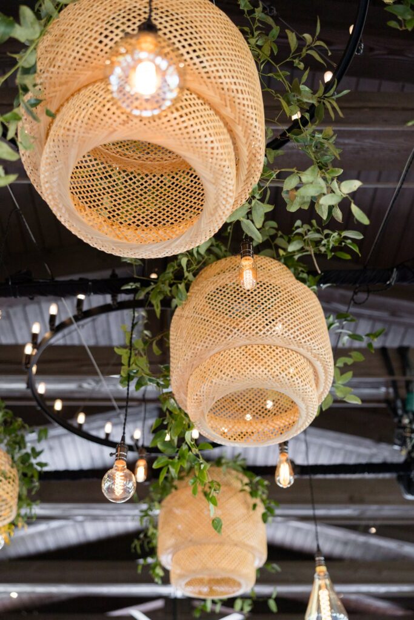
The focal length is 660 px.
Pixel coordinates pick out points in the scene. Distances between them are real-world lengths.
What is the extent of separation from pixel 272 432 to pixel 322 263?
2.64 m

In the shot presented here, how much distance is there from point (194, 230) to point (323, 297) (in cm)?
363

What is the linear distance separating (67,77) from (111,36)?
0.10 metres

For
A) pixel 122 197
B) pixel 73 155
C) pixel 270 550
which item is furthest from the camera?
pixel 270 550

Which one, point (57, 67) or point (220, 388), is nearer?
point (57, 67)

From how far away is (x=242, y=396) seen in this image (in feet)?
7.78

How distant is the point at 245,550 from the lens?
356 centimetres

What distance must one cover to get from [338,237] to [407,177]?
53.3 inches

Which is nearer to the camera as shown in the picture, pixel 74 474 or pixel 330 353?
pixel 330 353

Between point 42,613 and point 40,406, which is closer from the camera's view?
point 40,406

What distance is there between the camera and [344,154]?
3295 millimetres

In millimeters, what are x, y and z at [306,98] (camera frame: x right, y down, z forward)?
(256, -543, 1704)

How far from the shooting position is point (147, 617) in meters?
9.31

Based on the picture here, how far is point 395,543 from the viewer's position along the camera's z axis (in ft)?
26.6

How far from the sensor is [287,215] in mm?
4555

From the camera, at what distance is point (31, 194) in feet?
13.7

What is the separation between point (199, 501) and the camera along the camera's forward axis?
350cm

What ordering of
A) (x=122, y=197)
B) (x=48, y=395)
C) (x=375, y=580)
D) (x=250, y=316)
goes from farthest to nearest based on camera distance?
(x=375, y=580), (x=48, y=395), (x=250, y=316), (x=122, y=197)

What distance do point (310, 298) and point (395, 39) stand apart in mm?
1651

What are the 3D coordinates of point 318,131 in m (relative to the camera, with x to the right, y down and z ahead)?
(0.51, -0.83, 3.05)

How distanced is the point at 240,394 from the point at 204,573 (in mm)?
1589

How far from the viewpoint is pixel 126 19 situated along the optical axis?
114 cm

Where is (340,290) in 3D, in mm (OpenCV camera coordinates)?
(965, -142, 4770)
